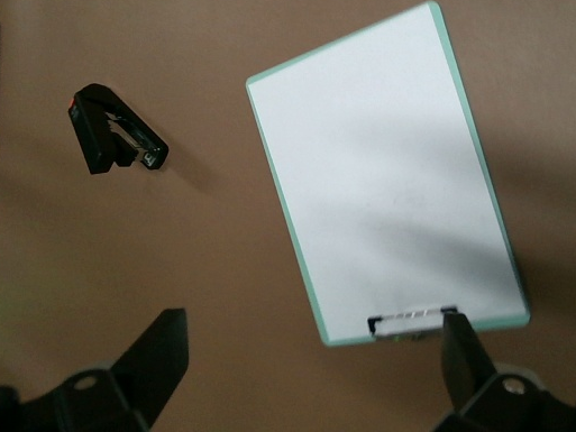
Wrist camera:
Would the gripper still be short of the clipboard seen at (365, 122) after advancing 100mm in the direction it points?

Yep

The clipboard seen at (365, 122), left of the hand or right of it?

The clipboard seen at (365, 122)? right.

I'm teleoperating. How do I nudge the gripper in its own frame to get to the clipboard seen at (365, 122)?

You'd move 31mm to the right, 69mm up and 279mm forward.

